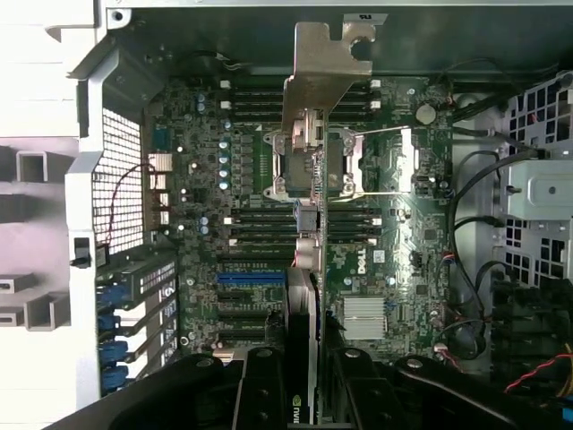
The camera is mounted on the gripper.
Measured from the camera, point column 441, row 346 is 37.0 cm away.
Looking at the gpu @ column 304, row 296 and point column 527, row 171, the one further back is point column 527, row 171.
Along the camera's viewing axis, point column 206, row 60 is 32.0 cm out.
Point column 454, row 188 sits 36.3 cm from the camera.
